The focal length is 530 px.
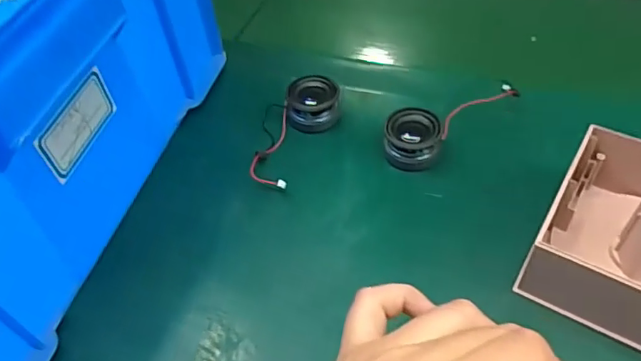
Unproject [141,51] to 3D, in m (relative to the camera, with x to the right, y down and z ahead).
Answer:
(-0.117, -0.084, 0.345)

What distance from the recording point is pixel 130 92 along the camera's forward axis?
1.119 feet

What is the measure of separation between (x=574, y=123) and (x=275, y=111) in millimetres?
273

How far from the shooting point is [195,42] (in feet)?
1.32

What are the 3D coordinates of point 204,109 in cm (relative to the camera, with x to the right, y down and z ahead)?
(-9.1, -5.6, 41.6)

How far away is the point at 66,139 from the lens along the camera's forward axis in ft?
0.95

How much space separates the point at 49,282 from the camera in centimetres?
30.0

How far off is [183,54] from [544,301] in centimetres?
29.3

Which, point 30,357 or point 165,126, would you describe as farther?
point 165,126

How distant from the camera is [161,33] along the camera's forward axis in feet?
1.19

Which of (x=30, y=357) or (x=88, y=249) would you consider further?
(x=88, y=249)

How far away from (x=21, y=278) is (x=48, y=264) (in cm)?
1.9

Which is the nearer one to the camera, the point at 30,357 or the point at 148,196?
the point at 30,357

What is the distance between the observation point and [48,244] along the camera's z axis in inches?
11.71

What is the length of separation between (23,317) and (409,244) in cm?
22.1

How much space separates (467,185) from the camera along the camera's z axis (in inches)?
14.04

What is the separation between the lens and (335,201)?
0.35 meters

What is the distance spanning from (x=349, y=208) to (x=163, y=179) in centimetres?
13.8

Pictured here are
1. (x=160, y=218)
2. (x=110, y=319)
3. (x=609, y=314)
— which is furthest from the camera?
(x=160, y=218)

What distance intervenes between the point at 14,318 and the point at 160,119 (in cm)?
16.3

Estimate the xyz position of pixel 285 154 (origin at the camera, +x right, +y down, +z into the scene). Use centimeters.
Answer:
(-2.5, -1.9, 38.3)

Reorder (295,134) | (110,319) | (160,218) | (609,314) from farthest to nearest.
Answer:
(295,134) → (160,218) → (110,319) → (609,314)

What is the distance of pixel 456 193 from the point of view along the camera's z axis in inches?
13.88
